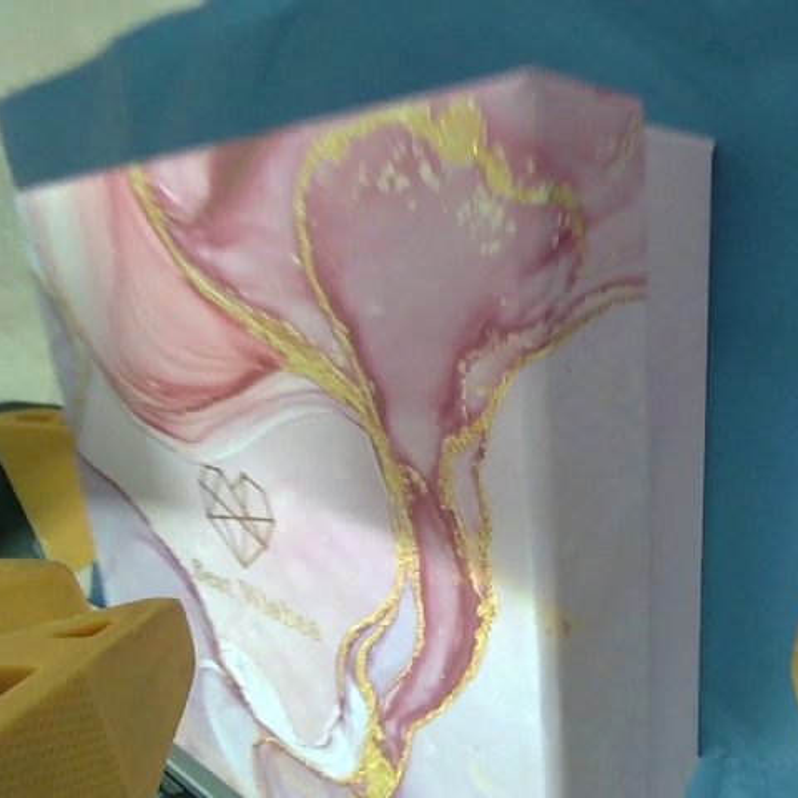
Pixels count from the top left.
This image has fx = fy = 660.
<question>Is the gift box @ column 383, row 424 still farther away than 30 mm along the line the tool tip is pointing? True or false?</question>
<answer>False</answer>
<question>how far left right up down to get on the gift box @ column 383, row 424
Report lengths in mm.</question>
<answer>16 to the left, then 26 up</answer>
